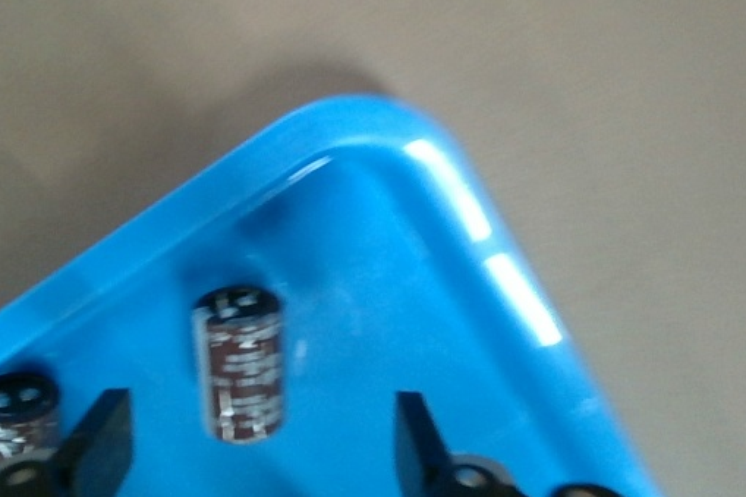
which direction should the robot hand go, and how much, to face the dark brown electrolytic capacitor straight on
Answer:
Roughly 9mm left and 13mm up.
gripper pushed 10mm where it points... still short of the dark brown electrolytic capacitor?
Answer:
Yes
